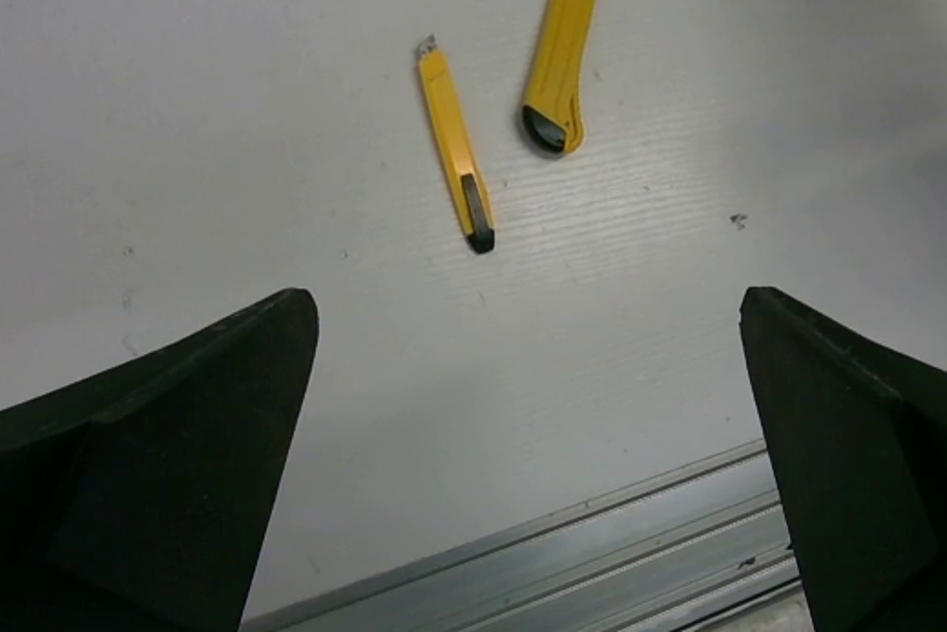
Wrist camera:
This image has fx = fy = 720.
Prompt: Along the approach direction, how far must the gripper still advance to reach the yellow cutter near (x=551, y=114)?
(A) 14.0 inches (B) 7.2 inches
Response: B

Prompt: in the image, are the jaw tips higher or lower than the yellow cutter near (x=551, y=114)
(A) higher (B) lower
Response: B

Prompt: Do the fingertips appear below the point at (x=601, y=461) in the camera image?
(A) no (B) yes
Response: A

